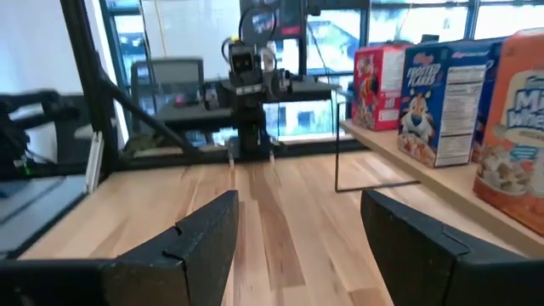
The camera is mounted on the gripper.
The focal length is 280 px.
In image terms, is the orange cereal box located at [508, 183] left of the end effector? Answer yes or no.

No

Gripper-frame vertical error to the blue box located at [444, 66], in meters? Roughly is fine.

0.04 meters up

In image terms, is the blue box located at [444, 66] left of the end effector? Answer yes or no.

No

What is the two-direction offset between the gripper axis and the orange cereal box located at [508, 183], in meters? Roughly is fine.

0.15 meters right, 0.03 meters down

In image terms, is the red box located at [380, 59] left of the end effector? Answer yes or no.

No

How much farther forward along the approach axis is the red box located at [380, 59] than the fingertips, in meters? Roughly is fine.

0.33 meters

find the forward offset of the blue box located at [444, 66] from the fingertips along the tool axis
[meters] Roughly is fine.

0.17 meters

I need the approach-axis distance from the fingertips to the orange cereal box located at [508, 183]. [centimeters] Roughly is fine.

8 centimeters

